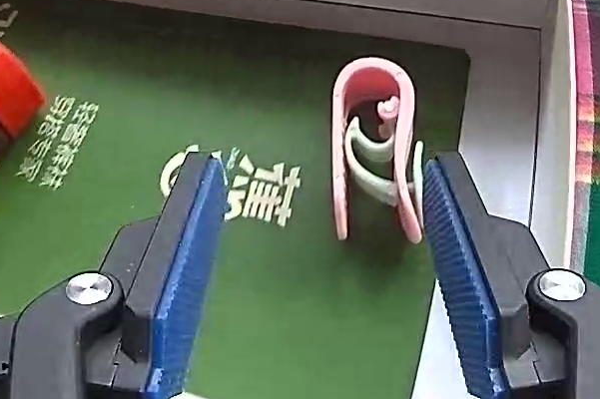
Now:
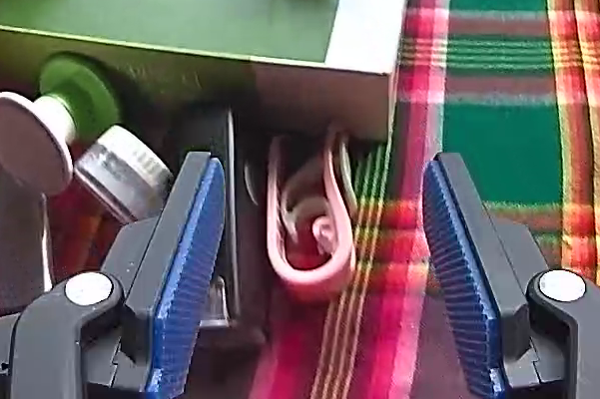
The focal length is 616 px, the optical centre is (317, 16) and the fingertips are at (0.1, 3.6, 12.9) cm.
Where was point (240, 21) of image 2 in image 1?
[290, 305]
